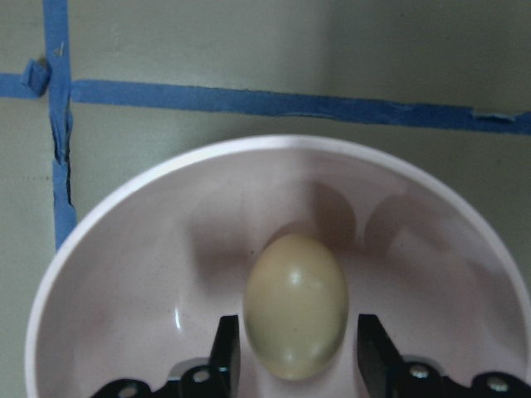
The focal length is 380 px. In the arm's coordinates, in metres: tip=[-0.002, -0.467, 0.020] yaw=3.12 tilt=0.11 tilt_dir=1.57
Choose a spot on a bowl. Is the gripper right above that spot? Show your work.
Bowl: pixel (138, 285)
Spot straight below the gripper: (297, 337)
Error right in the picture ≈ -0.063 m
Error up in the picture ≈ 0.025 m
Picture right, in the arm's axes = (cos(yaw), sin(yaw)) = (cos(3.12), sin(3.12)) = (-1.000, 0.022)
Picture up, in the arm's axes = (-sin(yaw), cos(yaw)) = (-0.022, -1.000)
Move = error right × picture right + error up × picture up = -0.063 × (-1.000, 0.022) + 0.025 × (-0.022, -1.000) = (0.062, -0.026) m
Goal = tip + move = (-0.002, -0.467) + (0.062, -0.026) = (0.060, -0.493) m
Distance to move = √(0.062² + (-0.026)²) = 0.067 m
Lined up (within 0.02 m)? 0.067 ≥ 0.02, so no
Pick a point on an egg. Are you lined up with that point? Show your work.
Egg: pixel (295, 300)
Spot straight below the gripper: (297, 337)
Error right in the picture ≈ -0.002 m
Error up in the picture ≈ 0.024 m
Picture right, in the arm's axes = (cos(yaw), sin(yaw)) = (cos(3.12), sin(3.12)) = (-1.000, 0.022)
Picture up, in the arm's axes = (-sin(yaw), cos(yaw)) = (-0.022, -1.000)
Move = error right × picture right + error up × picture up = -0.002 × (-1.000, 0.022) + 0.024 × (-0.022, -1.000) = (0.001, -0.024) m
Goal = tip + move = (-0.002, -0.467) + (0.001, -0.024) = (-0.001, -0.491) m
Distance to move = √(0.001² + (-0.024)²) = 0.024 m
Lined up (within 0.02 m)? 0.024 ≥ 0.02, so no
